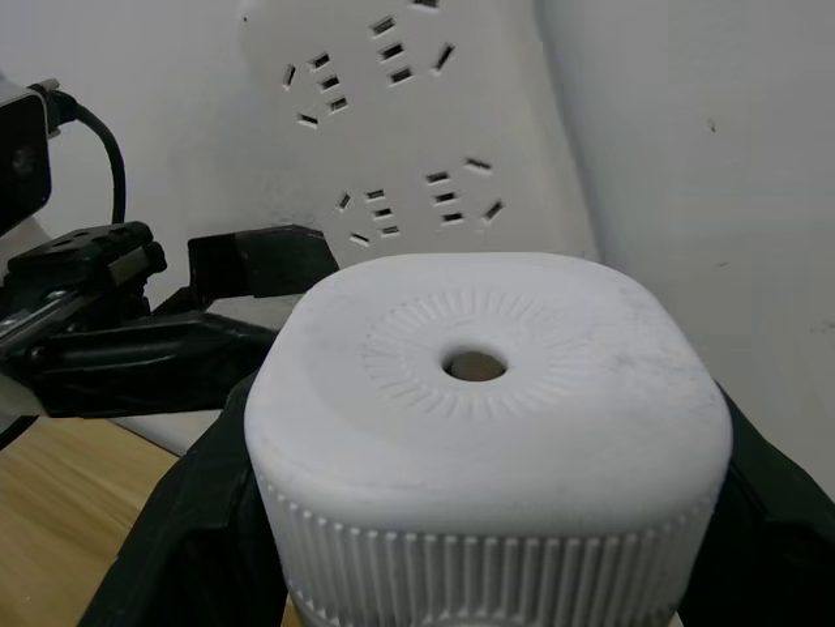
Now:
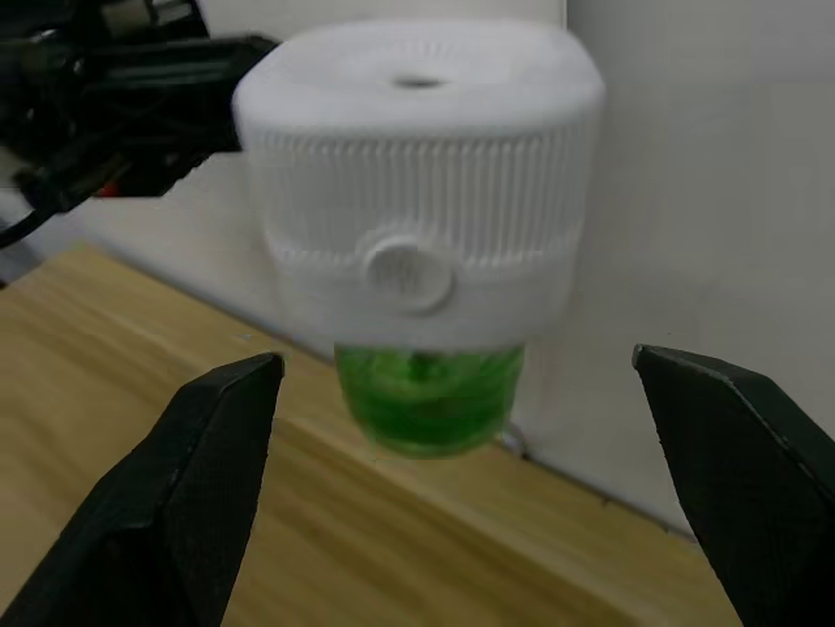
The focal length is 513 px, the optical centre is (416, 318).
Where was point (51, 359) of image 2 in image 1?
[31, 527]
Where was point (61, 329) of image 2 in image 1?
[46, 493]
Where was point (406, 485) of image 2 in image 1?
out of view
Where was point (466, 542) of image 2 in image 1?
out of view
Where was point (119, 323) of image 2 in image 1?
[107, 484]
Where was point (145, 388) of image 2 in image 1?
hidden
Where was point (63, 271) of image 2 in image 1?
[55, 428]
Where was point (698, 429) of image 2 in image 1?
on the gripper
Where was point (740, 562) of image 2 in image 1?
on the gripper
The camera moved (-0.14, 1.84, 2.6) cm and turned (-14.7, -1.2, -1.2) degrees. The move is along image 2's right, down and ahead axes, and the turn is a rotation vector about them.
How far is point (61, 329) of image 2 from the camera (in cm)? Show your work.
Match in image 1: (46, 493)
Lens distortion: small
Corrected for the turn = (46, 493) rotated by (14.7, 1.2, 1.2) degrees = (78, 347)
Shift in y = 347 - 329 = 18 px
Pixels from centre = 347 - 318 = 29 px
Depth = (focal length × move down - pixels from centre × move ahead) / shift = (513 × 1.84 - 29 × 2.6) / 18 = (943.92 - 75.4) / 18 = 868.52 / 18 = 48.3 cm
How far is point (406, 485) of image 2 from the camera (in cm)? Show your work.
Match in image 1: out of view, so can't triangulate
Depth ≈ 32.8 cm
